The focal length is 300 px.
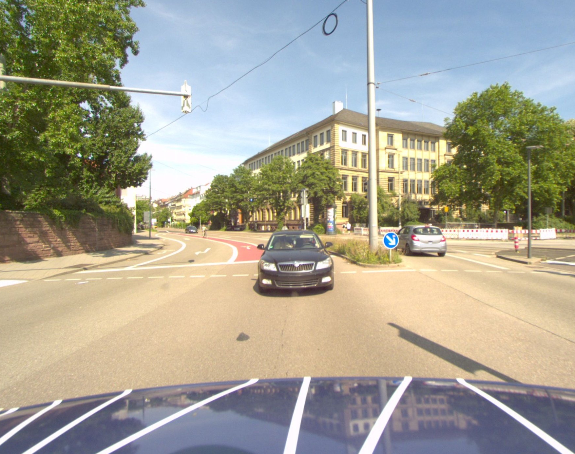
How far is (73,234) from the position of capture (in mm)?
17986

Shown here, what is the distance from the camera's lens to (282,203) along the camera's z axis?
5462 cm

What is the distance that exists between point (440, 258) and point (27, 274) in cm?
1703

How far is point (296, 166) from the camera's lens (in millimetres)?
53579

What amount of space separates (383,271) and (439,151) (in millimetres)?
58689

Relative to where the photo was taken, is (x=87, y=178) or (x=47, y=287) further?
(x=87, y=178)

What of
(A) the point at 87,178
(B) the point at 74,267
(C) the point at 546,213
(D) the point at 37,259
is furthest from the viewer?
(C) the point at 546,213

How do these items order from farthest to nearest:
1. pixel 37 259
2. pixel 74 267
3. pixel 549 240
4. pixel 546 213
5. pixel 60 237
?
1. pixel 546 213
2. pixel 549 240
3. pixel 60 237
4. pixel 37 259
5. pixel 74 267

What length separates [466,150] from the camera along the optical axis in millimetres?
41198

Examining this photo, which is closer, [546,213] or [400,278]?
[400,278]

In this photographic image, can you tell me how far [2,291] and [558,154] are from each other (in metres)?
50.3

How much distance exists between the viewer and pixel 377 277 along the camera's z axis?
29.2 feet

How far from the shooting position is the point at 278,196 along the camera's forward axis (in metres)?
62.0

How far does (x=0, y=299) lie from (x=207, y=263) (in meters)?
7.04

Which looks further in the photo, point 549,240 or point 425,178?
point 425,178

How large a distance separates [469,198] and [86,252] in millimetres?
43797

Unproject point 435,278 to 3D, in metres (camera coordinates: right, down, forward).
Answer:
(4.35, 1.51, 8.41)

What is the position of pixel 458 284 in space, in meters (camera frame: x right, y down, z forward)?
(4.61, 1.53, 7.70)

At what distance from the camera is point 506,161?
1619 inches

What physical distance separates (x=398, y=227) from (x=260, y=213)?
145ft

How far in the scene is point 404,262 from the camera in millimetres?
11815

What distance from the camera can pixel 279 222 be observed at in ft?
187

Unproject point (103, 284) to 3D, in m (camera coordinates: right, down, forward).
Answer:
(-5.86, 1.84, 10.03)
